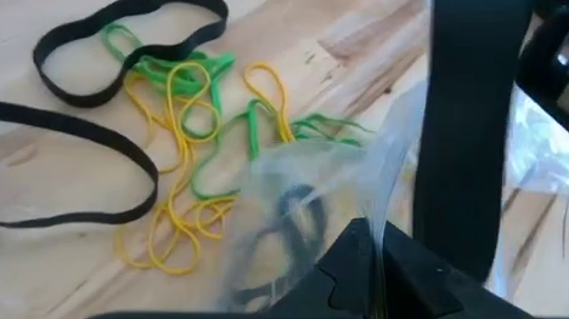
| pixel 364,126 depth (from camera) | 319 millimetres |
| distance pixel 364,126 to pixel 197,149 | 133 millimetres |
| camera range to pixel 197,149 | 272 millimetres |
| Euclidean pixel 161,39–pixel 170,166 | 107 millimetres |
| Euclidean pixel 382,309–pixel 271,171 | 197 millimetres |
| estimated depth of pixel 271,171 | 276 millimetres |
| pixel 319,279 distance from viewpoint | 68 millimetres |
| pixel 161,39 camera depth | 307 millimetres |
